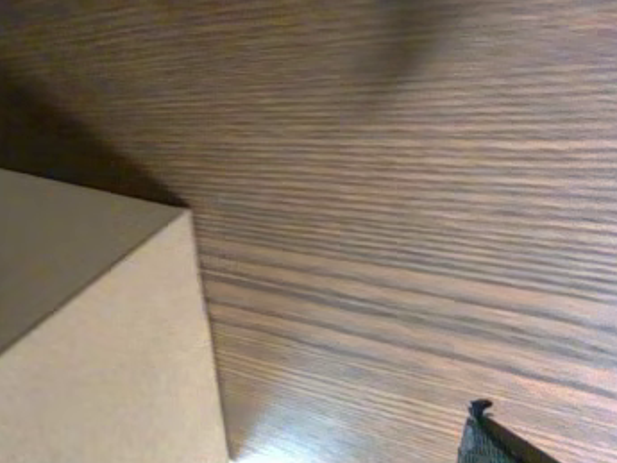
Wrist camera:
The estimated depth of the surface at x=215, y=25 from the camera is 15 cm.
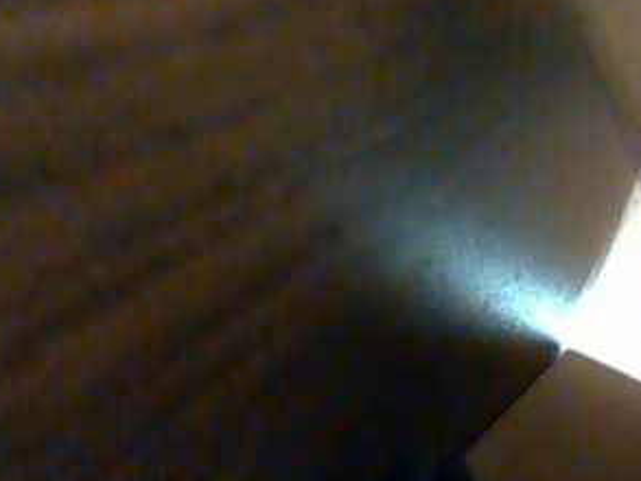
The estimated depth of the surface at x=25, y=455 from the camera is 6 cm.
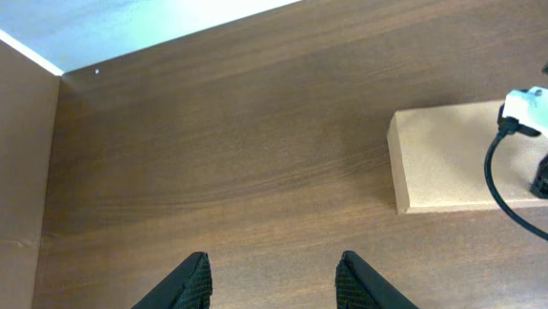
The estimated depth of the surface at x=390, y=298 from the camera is 6 cm.
